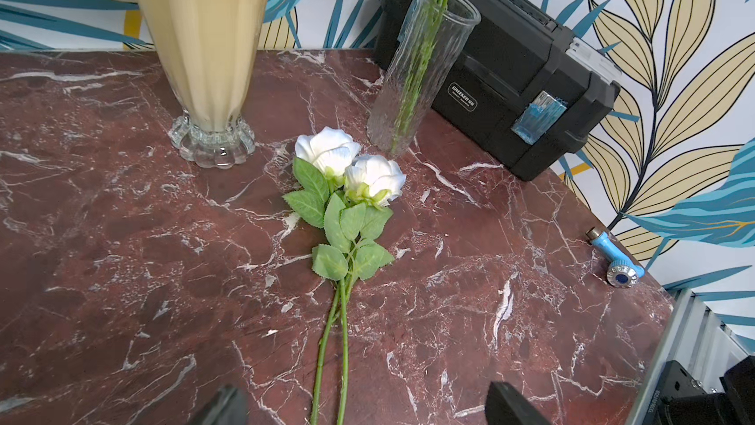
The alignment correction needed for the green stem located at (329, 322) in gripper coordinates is 4 centimetres left and 13 centimetres down.
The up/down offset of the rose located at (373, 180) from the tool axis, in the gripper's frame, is 3 centimetres down.
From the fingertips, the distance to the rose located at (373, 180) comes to 28 centimetres.
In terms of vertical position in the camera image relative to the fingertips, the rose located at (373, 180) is further up.
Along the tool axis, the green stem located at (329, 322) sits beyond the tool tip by 17 centimetres.
